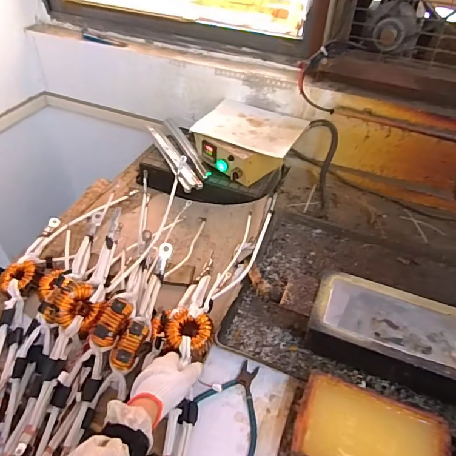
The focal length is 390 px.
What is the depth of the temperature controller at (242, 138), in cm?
101.2
